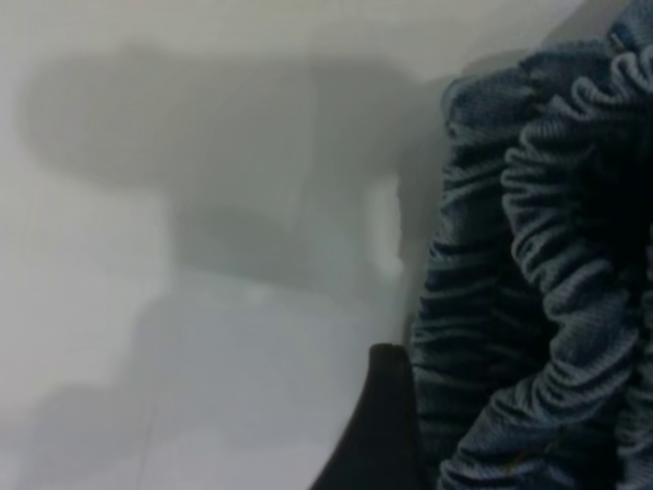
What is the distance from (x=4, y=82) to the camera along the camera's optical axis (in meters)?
0.159

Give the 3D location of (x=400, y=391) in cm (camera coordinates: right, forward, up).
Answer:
(1.1, 10.6, -2.4)

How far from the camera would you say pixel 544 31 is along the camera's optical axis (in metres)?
0.170

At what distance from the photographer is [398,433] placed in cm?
9.3

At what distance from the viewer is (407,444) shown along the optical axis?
9.0 centimetres

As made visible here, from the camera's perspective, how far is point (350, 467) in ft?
0.277

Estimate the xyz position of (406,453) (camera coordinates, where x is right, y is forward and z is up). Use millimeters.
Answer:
(10, 87, -28)

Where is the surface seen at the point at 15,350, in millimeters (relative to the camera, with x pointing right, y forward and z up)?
(-86, 172, -27)

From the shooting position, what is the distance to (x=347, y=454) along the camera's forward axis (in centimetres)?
8.8

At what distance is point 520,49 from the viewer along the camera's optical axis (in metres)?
0.170

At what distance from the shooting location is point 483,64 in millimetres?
170

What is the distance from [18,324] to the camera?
0.171m
